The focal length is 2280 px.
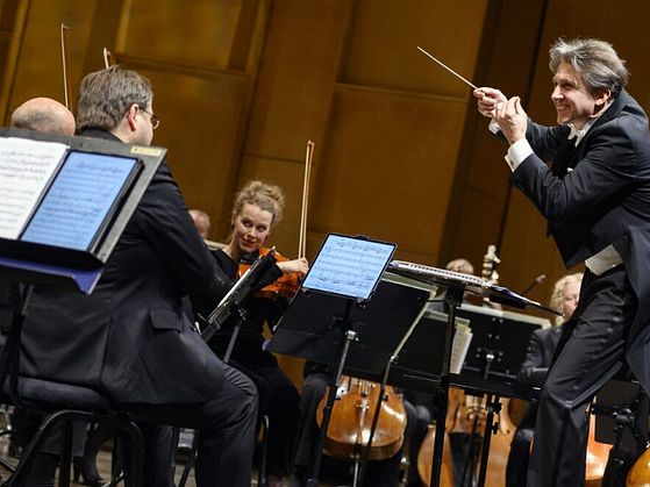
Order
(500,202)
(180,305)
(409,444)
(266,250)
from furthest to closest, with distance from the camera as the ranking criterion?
(500,202)
(409,444)
(266,250)
(180,305)

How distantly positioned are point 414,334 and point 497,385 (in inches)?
116

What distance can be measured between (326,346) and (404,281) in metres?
0.52

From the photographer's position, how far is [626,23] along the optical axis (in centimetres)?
1457

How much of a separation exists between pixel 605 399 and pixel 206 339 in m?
1.25

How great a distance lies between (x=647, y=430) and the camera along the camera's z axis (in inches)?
264

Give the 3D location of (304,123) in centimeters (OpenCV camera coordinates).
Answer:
(-12, -70, 1340)

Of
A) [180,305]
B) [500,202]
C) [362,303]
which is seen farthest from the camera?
[500,202]

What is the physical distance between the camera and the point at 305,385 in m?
9.93

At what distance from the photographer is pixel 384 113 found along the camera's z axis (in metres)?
13.4

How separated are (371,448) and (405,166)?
3936 mm

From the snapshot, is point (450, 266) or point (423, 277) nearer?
point (423, 277)

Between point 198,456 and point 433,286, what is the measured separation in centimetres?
240

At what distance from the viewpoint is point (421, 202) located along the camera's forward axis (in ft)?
43.7

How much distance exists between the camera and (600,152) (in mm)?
6255

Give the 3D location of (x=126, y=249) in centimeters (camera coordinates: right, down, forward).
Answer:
(-47, 1, 544)

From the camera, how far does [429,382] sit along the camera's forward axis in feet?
26.7

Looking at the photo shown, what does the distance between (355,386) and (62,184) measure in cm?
515

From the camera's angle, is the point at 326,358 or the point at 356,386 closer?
the point at 326,358

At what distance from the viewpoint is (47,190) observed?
15.1ft

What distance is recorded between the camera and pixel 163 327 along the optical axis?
5405mm

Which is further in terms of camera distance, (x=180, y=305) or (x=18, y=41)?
(x=18, y=41)

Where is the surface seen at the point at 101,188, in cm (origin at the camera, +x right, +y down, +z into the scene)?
(-45, -11, 456)
